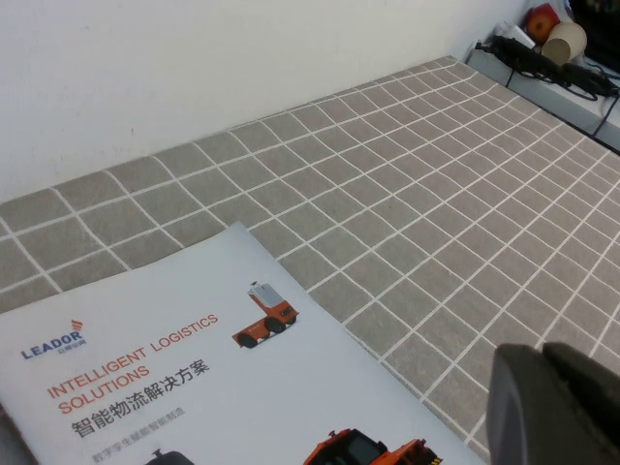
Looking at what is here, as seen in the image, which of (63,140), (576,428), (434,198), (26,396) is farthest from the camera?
(434,198)

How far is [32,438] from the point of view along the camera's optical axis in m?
0.332

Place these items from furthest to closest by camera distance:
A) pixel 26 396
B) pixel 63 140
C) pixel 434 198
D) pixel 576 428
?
pixel 434 198 > pixel 63 140 > pixel 26 396 > pixel 576 428

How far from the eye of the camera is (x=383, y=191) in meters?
0.652

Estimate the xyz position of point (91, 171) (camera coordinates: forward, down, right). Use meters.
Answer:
(0.532, -0.062, -0.194)

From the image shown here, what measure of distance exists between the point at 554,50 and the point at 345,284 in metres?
0.749

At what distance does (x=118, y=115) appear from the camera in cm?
51.0

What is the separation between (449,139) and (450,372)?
1.394 feet

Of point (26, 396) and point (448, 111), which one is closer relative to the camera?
point (26, 396)

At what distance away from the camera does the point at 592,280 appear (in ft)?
2.038

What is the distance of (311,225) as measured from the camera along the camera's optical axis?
567mm

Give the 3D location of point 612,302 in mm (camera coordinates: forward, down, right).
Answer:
(599, 63, 311)

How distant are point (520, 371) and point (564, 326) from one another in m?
0.497

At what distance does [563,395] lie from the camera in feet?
0.292

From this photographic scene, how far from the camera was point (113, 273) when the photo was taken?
1.488 feet

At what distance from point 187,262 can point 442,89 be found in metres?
0.608

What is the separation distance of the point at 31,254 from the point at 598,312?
1.690 ft

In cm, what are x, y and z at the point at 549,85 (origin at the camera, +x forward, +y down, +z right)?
(100.3, -26.3, 41.4)

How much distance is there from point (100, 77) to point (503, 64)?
30.65 inches

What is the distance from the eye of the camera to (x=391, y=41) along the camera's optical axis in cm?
77.8

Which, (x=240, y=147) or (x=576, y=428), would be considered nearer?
(x=576, y=428)

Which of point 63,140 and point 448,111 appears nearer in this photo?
point 63,140

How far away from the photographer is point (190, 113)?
0.573m
